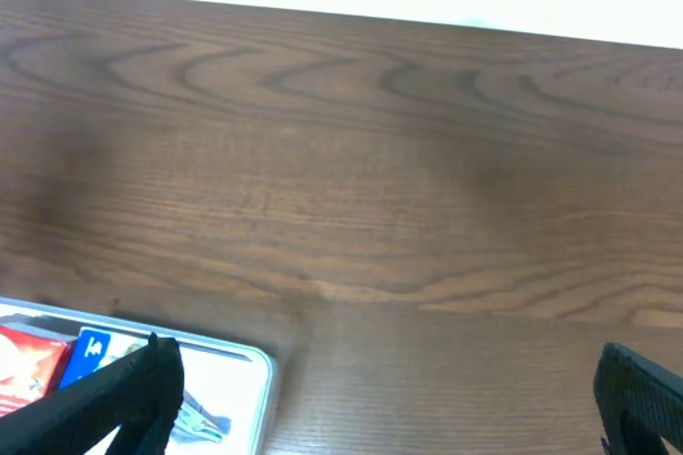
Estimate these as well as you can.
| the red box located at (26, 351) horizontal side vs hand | left |
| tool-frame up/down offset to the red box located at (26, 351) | down 0.175 meters |
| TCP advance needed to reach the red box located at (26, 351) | 0.199 meters |
